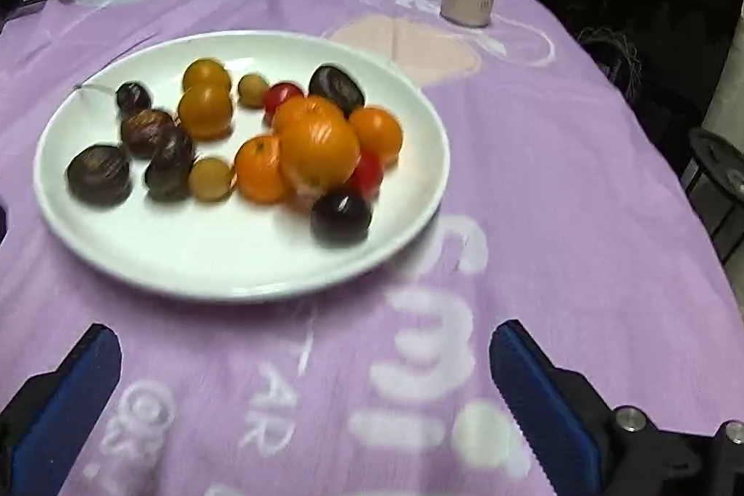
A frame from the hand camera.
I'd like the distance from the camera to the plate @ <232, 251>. 22.9 cm
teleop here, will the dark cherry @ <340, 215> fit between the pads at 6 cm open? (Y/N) Y
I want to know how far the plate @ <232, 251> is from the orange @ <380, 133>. 11.1 cm
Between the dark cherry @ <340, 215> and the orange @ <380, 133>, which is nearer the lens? the dark cherry
